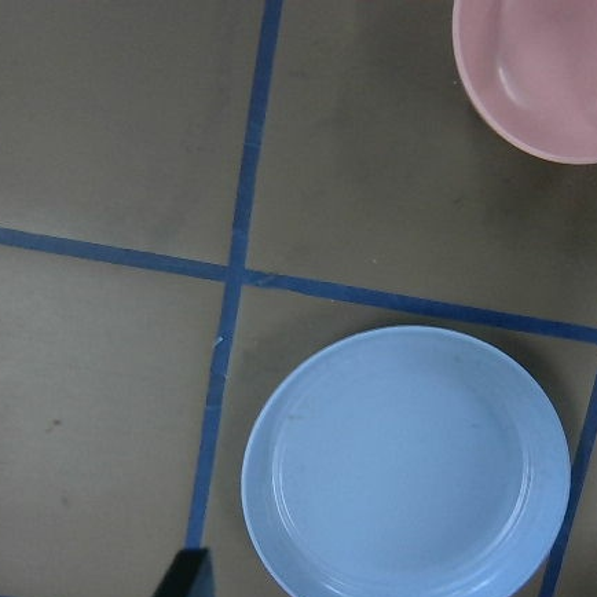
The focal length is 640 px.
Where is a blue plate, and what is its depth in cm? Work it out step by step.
Location: (405, 479)
Edges: (241, 481), (570, 481)
Apparent size = 570 - 241 = 329 px
Actual size ~ 20.3 cm
Depth = focal length * actual size / apparent size = 640 * 20.3 / 329 = 39.5 cm
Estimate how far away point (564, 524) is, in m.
0.425
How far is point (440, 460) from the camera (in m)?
0.411
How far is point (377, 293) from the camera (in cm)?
39.3
